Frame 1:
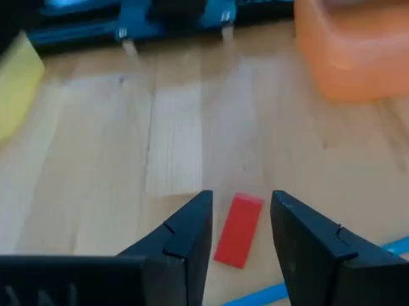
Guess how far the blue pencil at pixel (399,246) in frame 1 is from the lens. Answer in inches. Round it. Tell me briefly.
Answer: About 6 inches.
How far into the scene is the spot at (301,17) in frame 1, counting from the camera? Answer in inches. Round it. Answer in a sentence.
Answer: The spot at (301,17) in frame 1 sits about 9 inches away.
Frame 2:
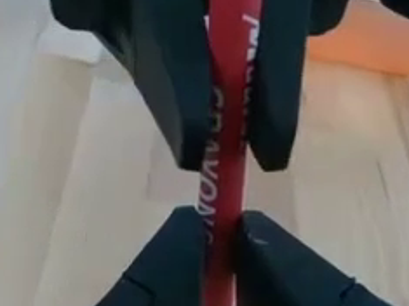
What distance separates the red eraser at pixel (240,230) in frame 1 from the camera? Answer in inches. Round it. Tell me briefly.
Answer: Somewhere near 7 inches.
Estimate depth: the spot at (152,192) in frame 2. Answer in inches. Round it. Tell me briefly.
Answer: Around 13 inches.
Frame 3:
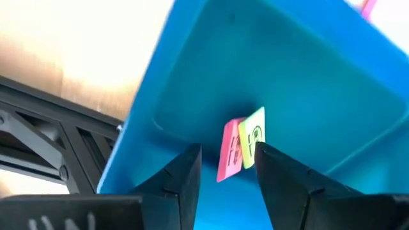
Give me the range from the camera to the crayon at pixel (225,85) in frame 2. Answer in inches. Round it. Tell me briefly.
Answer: 4 inches, roughly.
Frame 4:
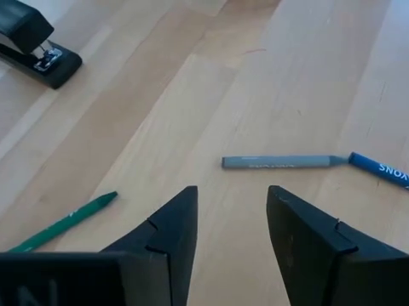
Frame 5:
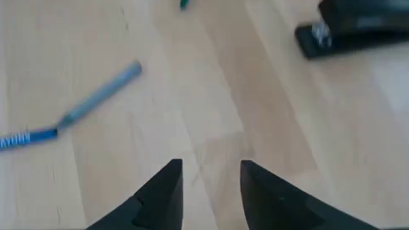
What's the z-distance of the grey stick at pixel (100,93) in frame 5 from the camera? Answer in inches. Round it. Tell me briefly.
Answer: About 9 inches.
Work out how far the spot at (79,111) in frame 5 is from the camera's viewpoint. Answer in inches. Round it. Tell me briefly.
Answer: Roughly 9 inches from the viewpoint.
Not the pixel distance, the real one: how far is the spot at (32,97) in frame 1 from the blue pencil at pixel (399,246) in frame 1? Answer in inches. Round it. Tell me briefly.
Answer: 14 inches
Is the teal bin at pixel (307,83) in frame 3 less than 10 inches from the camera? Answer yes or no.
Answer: Yes.
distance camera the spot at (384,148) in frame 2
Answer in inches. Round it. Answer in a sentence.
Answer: That's 17 inches.
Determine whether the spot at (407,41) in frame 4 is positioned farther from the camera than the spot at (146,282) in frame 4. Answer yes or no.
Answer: Yes.
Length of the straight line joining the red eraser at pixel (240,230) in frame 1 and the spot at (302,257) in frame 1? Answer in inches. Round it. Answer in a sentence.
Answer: I'd say 4 inches.
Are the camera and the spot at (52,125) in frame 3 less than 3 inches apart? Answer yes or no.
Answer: No.
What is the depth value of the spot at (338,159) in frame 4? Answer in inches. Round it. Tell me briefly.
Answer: Depth: 8 inches.
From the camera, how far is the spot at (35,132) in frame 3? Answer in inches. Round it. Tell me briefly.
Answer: Roughly 5 inches from the viewpoint.
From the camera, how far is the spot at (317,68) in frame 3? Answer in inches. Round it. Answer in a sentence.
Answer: I'd say 5 inches.
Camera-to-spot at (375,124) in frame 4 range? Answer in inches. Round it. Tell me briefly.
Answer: Close to 8 inches.
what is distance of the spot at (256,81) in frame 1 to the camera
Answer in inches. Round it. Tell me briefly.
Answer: About 10 inches from the camera.
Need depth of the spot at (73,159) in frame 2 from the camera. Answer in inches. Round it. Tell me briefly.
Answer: Around 13 inches.
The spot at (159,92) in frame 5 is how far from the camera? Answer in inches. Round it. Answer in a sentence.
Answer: It's 9 inches away.
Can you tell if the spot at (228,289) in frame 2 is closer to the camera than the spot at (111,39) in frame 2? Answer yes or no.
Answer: Yes.
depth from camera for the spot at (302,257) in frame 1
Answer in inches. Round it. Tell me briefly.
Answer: 3 inches or so.
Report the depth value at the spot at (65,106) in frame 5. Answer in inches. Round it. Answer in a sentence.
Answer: The depth is 9 inches.
